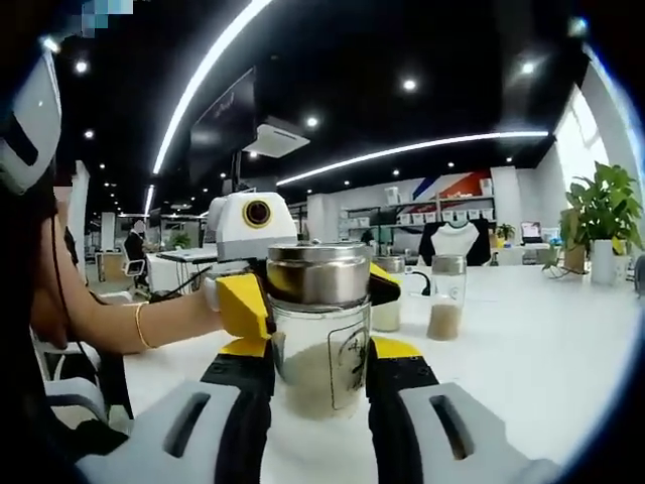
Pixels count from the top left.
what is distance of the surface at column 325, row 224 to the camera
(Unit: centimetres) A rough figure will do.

587 centimetres or so.

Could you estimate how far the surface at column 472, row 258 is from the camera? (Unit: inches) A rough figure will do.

Estimated at 35 inches.

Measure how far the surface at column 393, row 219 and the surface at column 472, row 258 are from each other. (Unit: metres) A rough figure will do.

Best guess: 3.10 metres.

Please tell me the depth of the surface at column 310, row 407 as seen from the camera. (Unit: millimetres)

It's about 78 millimetres away.

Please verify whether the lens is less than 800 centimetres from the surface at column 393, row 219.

yes

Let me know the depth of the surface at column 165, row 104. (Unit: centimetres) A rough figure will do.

Estimated at 192 centimetres.

